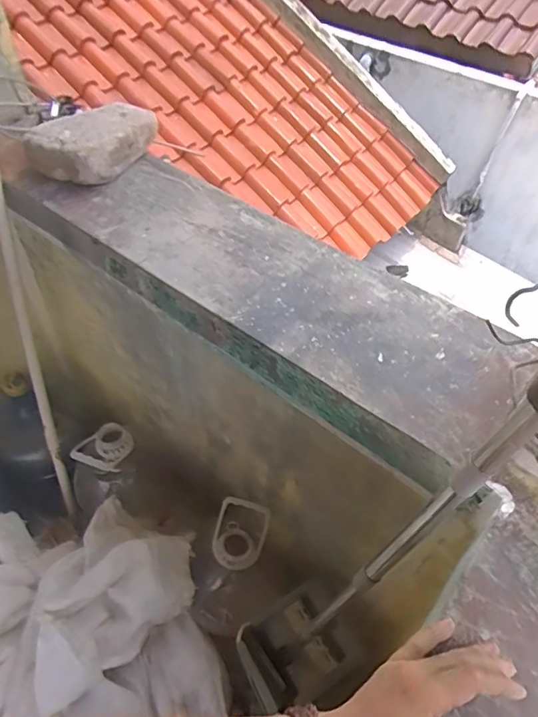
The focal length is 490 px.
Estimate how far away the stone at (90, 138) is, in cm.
86.4
